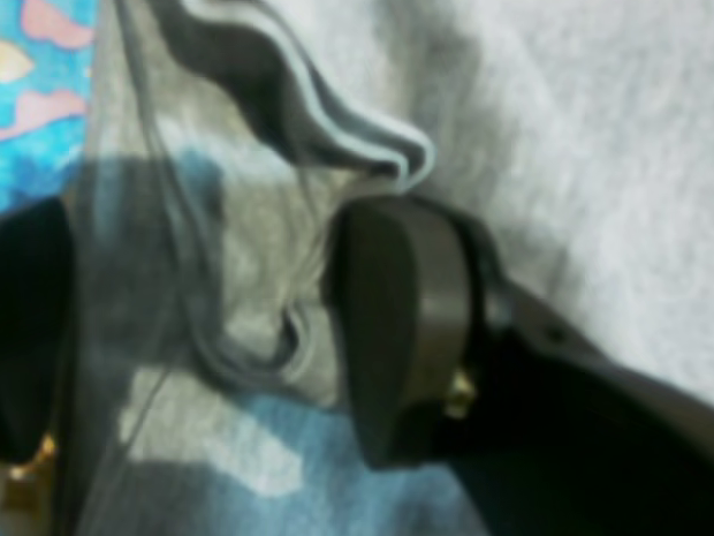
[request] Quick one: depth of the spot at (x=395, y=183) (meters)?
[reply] 0.109 m or so.
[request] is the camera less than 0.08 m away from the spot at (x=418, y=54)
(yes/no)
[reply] No
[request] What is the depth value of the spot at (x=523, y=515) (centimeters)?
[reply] That's 8.4 cm.
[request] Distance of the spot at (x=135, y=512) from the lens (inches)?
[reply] The camera is 4.6 in from the spot at (x=135, y=512).
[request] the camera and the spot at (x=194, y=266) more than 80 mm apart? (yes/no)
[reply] Yes
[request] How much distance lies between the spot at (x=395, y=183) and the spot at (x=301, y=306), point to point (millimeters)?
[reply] Around 26 mm, point to point.
